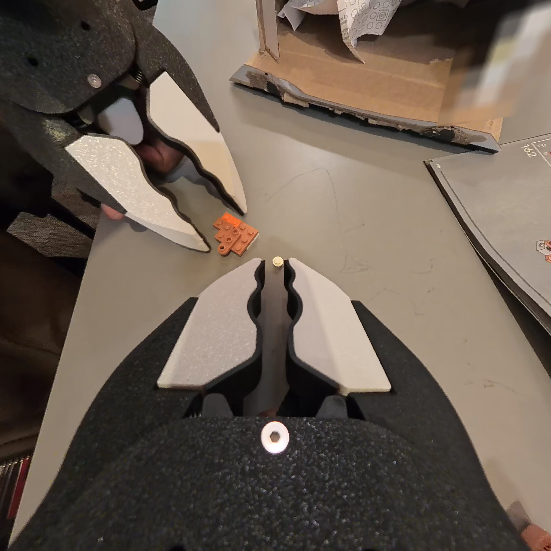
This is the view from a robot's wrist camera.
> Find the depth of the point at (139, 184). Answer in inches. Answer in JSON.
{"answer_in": 5.5}
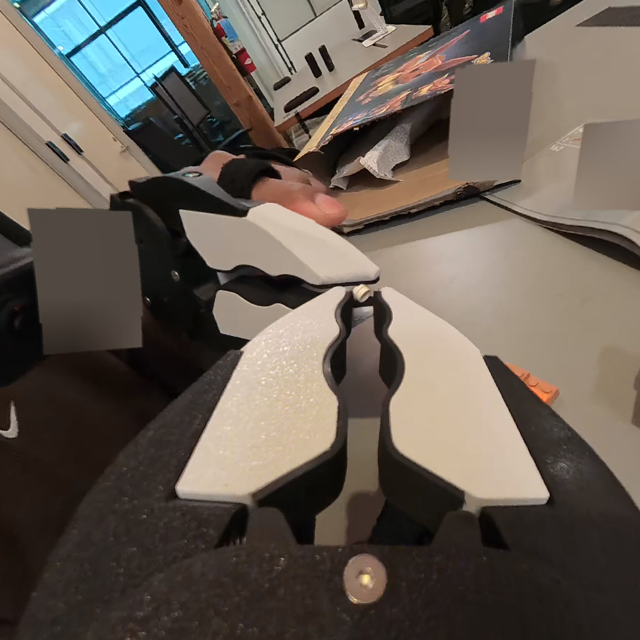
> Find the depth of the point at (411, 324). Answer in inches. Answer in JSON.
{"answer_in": 4.1}
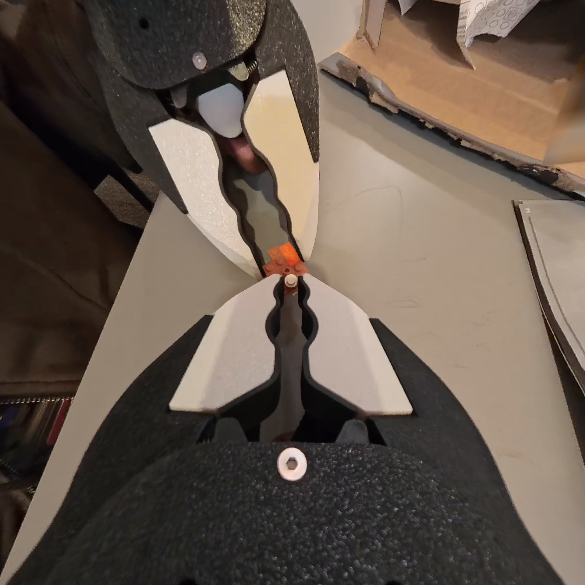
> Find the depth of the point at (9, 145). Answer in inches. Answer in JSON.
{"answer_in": 7.3}
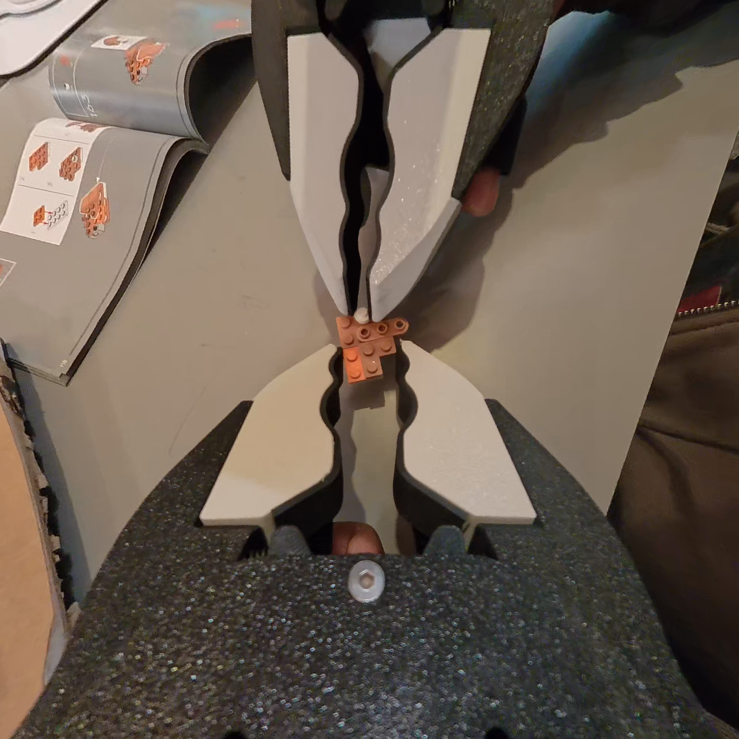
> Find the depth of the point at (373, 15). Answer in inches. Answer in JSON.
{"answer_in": 4.0}
